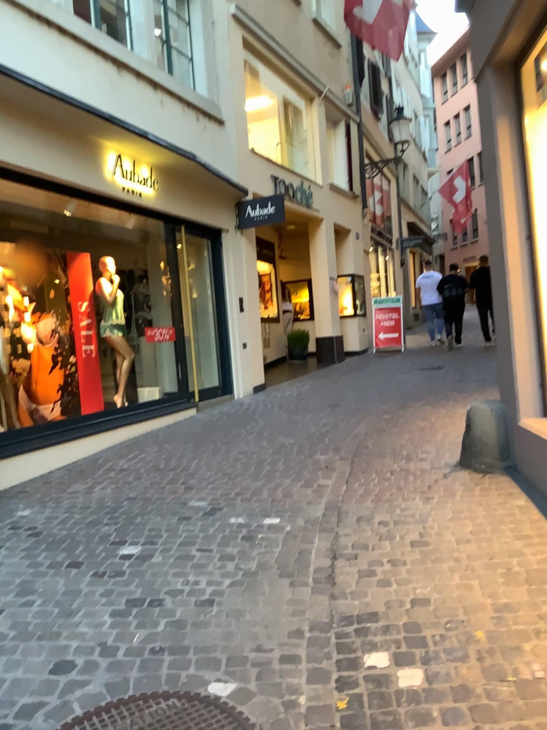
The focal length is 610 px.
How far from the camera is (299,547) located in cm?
324

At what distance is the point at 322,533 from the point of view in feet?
11.2

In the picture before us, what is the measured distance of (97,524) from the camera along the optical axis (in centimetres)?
372

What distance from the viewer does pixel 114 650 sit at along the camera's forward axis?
2.33 metres

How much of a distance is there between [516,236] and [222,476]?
2677mm

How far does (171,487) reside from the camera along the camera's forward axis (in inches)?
175

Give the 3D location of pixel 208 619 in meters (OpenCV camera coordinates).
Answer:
(-0.27, 1.10, 2.55)

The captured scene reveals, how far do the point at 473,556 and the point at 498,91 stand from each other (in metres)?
2.77

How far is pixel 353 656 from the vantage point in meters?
2.22

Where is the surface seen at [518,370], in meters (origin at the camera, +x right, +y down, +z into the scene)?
(1.55, 0.09, 3.84)

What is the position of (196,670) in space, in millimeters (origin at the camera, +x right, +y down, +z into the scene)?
(-274, 1134, 2203)

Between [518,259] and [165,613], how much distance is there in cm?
286

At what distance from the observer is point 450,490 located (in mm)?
3885

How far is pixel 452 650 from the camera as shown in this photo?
2.18 m

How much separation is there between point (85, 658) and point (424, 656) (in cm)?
125

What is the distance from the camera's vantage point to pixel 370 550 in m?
3.12

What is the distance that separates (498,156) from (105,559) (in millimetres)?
3327
